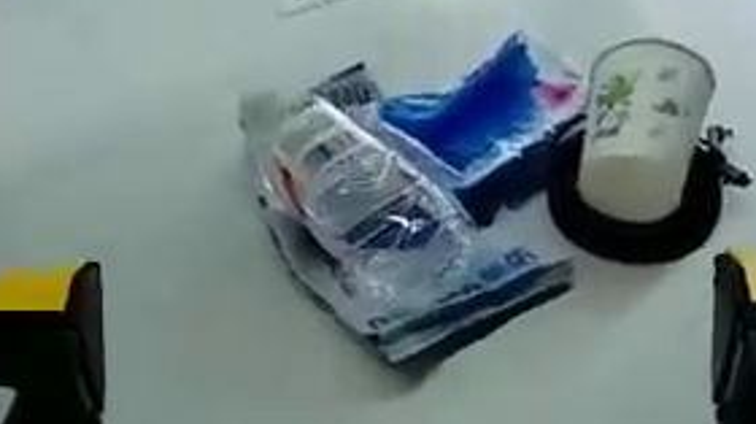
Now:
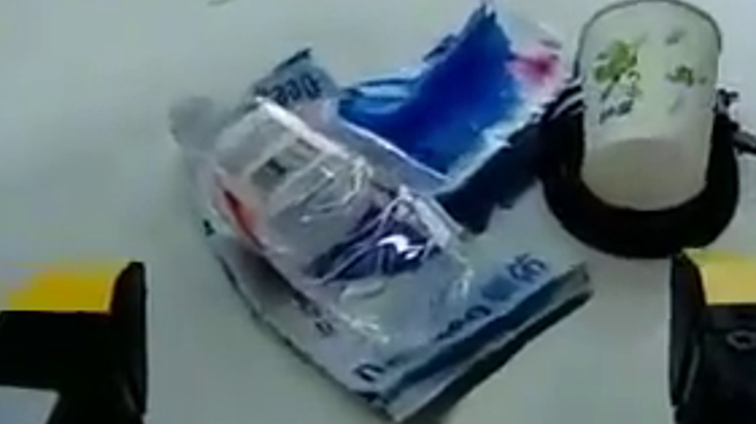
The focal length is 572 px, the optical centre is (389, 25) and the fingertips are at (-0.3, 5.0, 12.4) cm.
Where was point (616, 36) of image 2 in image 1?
[617, 70]
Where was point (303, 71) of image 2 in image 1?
[357, 81]
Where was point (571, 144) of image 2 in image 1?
[572, 159]
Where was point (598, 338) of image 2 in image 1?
[577, 321]
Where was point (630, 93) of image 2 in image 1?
[620, 118]
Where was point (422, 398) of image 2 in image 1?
[415, 346]
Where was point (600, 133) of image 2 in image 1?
[593, 150]
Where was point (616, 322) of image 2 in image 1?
[594, 310]
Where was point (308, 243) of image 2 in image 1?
[343, 213]
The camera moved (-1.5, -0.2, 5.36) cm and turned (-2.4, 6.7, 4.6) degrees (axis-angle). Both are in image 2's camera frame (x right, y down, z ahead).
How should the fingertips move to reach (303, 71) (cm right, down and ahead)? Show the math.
Same point in image 1: (357, 81)
Lens distortion: small
With the camera's turn undone = (357, 81) rotated by (2.4, -6.7, -4.6) degrees = (293, 63)
Parallax in x = 293 − 303 = -10 px
Pixels from centre = 293 − 389 = -96 px
Depth = (focal length × move right − pixels from centre × move ahead) ÷ parallax = (572 × (-1.5) − (-96) × 5.36) ÷ (-10) = (-858 − (-514.56)) ÷ (-10) = -343.44 ÷ (-10) = 34.3 cm
Right of the camera = (x − centre x) × depth ÷ focal length = (303 − 389) × 34.3 ÷ 572 = -5.2 cm
Down from the camera = (y − centre y) × depth ÷ focal length = (71 − 25) × 34.3 ÷ 572 = 2.8 cm
From the fingertips = (right, down, depth) − fingertips = (-5.2, 2.8, 34.3) − (-0.3, 5.0, 12.4) = (-4.9, -2.2, 21.9) cm
Between the fingers? no
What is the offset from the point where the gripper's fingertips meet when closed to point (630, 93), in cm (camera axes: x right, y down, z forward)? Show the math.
Same point in image 1: (620, 118)
Lens distortion: significant, but it mostly cancels in the depth
With the camera's turn undone = (620, 118) rotated by (2.4, -6.7, -4.6) degrees = (550, 75)
Parallax in x = 550 − 630 = -80 px
Pixels from centre = 550 − 389 = 161 px
Depth = (focal length × move right − pixels from centre × move ahead) ÷ parallax = (572 × (-1.5) − 161 × 5.36) ÷ (-80) = (-858 − 862.96) ÷ (-80) = -1720.96 ÷ (-80) = 21.5 cm
Right of the camera ≈ 9.7 cm
Down from the camera ≈ 2.7 cm
From the fingertips = (right, down, depth) − fingertips = (9.7, 2.7, 21.5) − (-0.3, 5.0, 12.4) = (10.0, -2.3, 9.1) cm
Between the fingers? no
